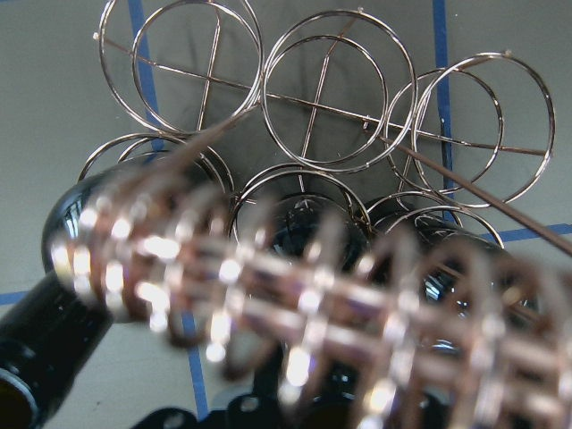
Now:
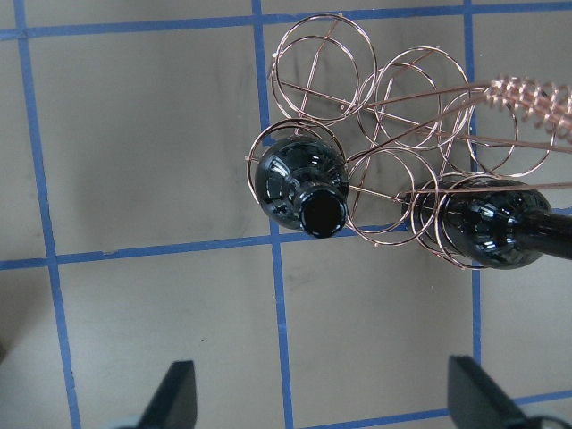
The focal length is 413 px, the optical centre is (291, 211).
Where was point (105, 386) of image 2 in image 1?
out of view
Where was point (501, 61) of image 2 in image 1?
[486, 23]
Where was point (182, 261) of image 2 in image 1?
hidden
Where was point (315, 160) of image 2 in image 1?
hidden
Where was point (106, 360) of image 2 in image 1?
out of view
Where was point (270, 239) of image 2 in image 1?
hidden
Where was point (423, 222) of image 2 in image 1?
hidden
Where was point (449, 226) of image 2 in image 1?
hidden
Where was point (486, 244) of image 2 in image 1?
hidden
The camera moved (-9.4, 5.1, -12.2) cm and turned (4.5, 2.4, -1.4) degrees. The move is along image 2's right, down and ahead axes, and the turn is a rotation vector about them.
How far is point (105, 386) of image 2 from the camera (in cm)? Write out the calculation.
Same point in image 1: out of view, so can't triangulate
Depth by eye ≈ 47.0 cm
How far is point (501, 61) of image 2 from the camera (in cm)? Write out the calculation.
Same point in image 1: (486, 23)
Lens distortion: small
With the camera's turn undone = (486, 23) rotated by (-4.5, -2.4, 1.4) degrees = (464, 68)
Disparity in x = 464 - 501 = -37 px
Pixels from centre = 464 - 291 = 173 px
Depth = (focal length * move right - pixels from centre * move ahead) / disparity = (413 * (-9.4) - 173 * (-12.2)) / (-37) = (-3882.2 - (-2110.6)) / (-37) = -1771.6 / (-37) = 47.9 cm
